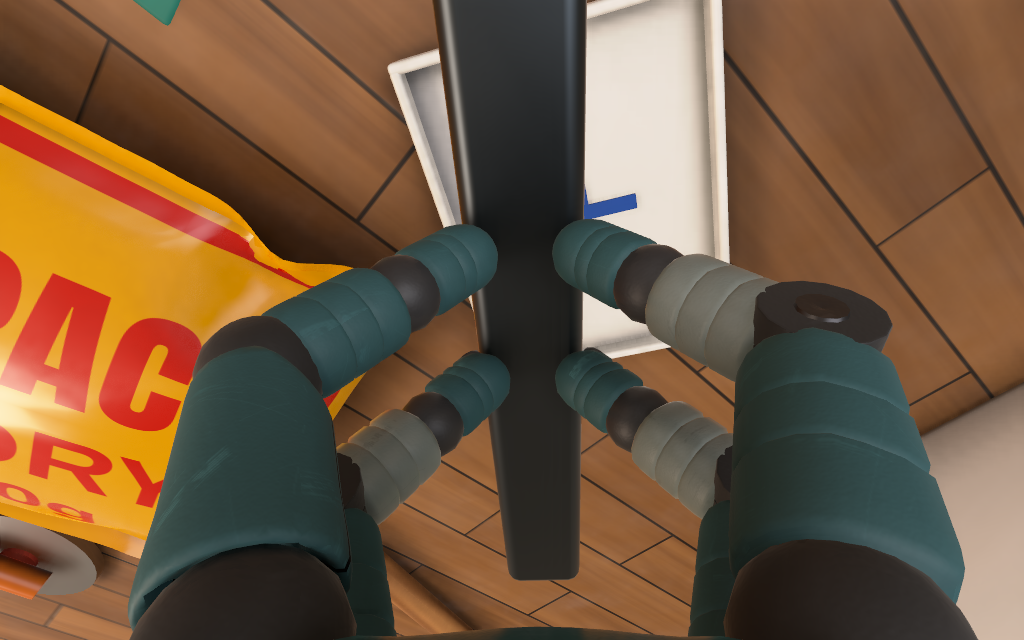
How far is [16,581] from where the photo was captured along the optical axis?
0.410 m

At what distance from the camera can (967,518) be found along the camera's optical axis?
0.304 m

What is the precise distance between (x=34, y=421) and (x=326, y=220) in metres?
0.181

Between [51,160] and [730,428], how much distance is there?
407 mm

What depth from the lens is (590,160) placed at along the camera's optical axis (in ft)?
0.799

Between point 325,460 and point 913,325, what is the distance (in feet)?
1.180

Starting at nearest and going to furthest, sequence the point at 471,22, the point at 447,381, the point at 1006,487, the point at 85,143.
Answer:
the point at 471,22 → the point at 447,381 → the point at 85,143 → the point at 1006,487

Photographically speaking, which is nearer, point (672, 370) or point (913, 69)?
point (913, 69)

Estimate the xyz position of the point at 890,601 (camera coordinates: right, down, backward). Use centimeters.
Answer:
(3.0, 2.2, -3.9)

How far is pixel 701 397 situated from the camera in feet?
1.100

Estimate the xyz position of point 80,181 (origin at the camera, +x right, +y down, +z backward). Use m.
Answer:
(-0.192, -0.062, -0.221)

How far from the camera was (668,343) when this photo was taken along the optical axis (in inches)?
3.59

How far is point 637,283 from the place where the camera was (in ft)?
0.305

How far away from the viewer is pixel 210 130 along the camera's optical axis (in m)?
0.244

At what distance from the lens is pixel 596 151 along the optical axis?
241 mm

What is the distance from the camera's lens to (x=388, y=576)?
42.1 centimetres

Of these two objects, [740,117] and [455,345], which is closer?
[740,117]

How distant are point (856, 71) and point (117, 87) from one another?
343 mm

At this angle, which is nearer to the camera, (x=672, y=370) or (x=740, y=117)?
(x=740, y=117)

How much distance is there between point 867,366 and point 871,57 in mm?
235

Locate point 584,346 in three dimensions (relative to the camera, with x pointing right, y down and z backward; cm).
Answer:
(4.4, 1.6, -30.4)

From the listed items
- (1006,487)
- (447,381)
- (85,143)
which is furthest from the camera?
(1006,487)

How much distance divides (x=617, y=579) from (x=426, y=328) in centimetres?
31.5
